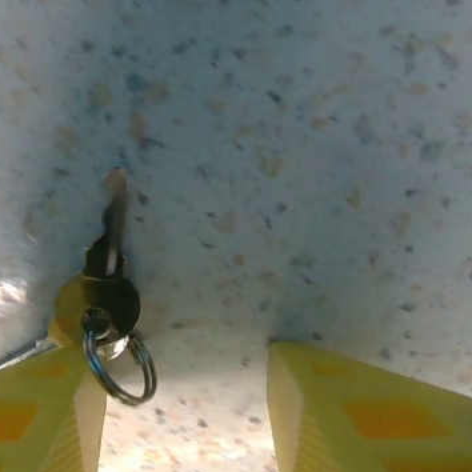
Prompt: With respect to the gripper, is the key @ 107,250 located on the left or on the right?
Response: Looks like left.

